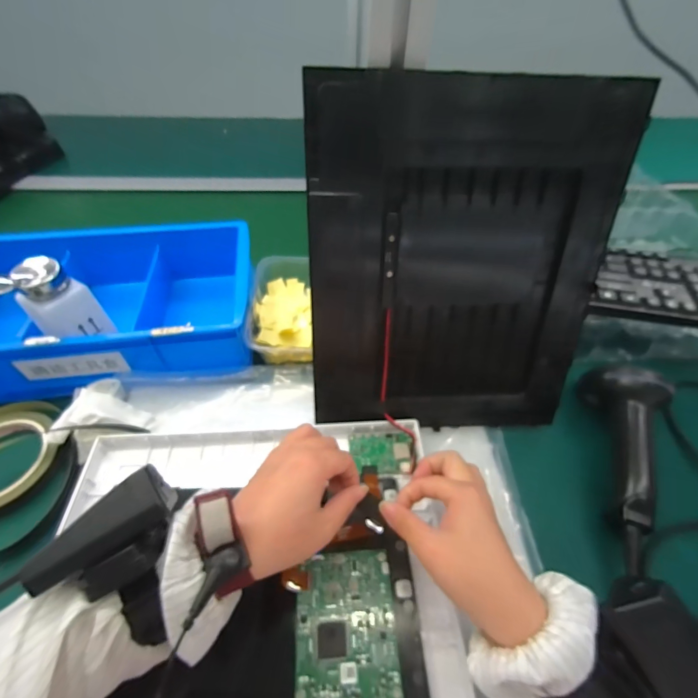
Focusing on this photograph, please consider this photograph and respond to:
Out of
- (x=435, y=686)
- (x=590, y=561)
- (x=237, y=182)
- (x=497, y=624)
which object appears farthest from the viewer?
(x=237, y=182)

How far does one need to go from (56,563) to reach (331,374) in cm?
21.9

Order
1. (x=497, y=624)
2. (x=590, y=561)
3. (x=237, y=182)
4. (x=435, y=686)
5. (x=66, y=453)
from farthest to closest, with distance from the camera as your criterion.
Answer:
(x=237, y=182)
(x=66, y=453)
(x=590, y=561)
(x=435, y=686)
(x=497, y=624)

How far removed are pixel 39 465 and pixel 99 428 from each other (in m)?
0.06

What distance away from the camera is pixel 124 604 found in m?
0.19

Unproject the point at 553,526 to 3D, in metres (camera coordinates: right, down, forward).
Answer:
(0.190, 0.164, 0.345)

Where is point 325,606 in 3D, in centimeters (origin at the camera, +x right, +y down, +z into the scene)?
(-1.7, 18.8, 27.2)

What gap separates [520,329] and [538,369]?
0.05 m

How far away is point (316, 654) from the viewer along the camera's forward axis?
25.4cm

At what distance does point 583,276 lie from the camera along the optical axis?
318 millimetres

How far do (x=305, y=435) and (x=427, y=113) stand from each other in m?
0.24

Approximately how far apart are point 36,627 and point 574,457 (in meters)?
0.43

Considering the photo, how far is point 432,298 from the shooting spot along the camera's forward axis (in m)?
0.32

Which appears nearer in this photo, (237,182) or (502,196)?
(502,196)

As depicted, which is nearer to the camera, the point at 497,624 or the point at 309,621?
the point at 497,624

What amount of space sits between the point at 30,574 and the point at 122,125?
1068 mm

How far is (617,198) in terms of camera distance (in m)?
0.29

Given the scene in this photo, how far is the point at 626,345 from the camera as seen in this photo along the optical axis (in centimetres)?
44.7

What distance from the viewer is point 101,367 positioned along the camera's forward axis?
0.38 m

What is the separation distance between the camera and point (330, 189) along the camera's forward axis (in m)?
0.27

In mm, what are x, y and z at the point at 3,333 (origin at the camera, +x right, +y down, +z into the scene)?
(-441, -20, 474)

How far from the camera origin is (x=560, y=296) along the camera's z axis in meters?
0.32

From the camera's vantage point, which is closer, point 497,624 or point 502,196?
point 497,624
